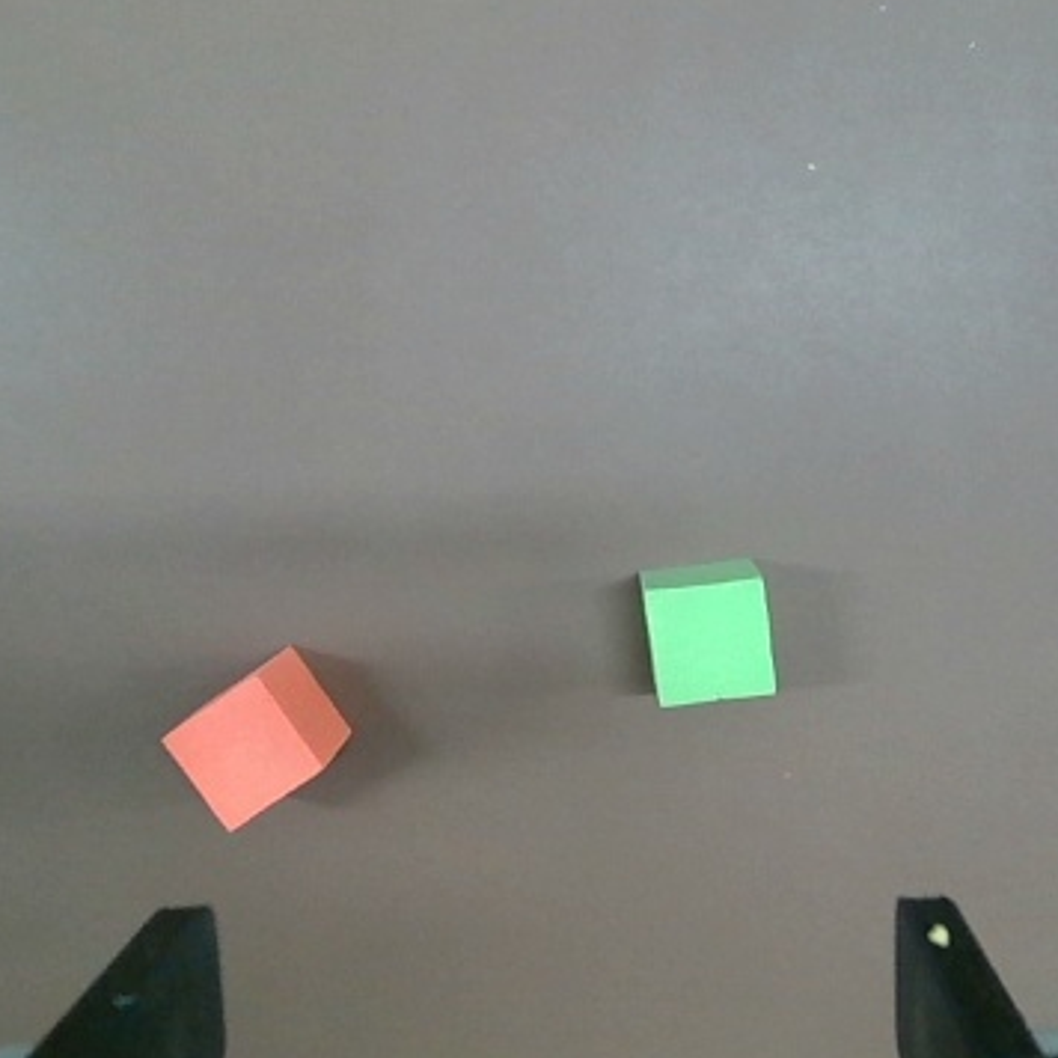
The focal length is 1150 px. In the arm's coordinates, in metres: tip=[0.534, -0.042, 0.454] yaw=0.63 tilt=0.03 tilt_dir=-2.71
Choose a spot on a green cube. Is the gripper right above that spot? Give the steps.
Green cube: pixel (705, 613)
Going straight down, the gripper lands at: (634, 516)
Gap right in the image ≈ 0.036 m
Gap up in the image ≈ -0.041 m
Image right, in the arm's axes = (cos(yaw), sin(yaw)) = (cos(0.63), sin(0.63)) = (0.808, 0.589)
Image up, in the arm's axes = (-sin(yaw), cos(yaw)) = (-0.589, 0.808)
Move = gap right * image right + gap up * image up = 0.036 * (0.808, 0.589) + (-0.041) * (-0.589, 0.808) = (0.053, -0.012) m
Goal = tip + move = (0.534, -0.042) + (0.053, -0.012) = (0.587, -0.054) m
Length of the move = sqrt(0.053^2 + (-0.012)^2) = 0.054 m
Lined up (within 0.02 m)? 0.054 >= 0.02, so no
